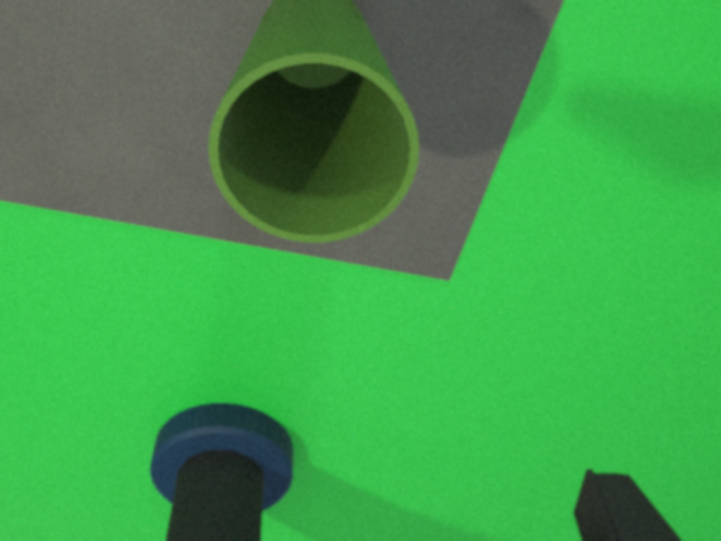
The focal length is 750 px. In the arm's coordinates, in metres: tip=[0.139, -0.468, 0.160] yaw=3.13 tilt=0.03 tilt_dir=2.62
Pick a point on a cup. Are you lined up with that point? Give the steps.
Cup: at (313, 126)
Going straight down, the gripper lands at: (293, 5)
Offset right in the image ≈ 0.008 m
Offset up in the image ≈ -0.040 m
Image right, in the arm's axes = (cos(yaw), sin(yaw)) = (cos(3.13), sin(3.13)) = (-1.000, 0.012)
Image up, in the arm's axes = (-sin(yaw), cos(yaw)) = (-0.012, -1.000)
Move = offset right * image right + offset up * image up = 0.008 * (-1.000, 0.012) + (-0.040) * (-0.012, -1.000) = (-0.008, 0.040) m
Target = tip + move = (0.139, -0.468) + (-0.008, 0.040) = (0.131, -0.428) m
Distance to move = sqrt((-0.008)^2 + 0.040^2) = 0.041 m
Lined up (within 0.02 m)? 0.041 >= 0.02, so no
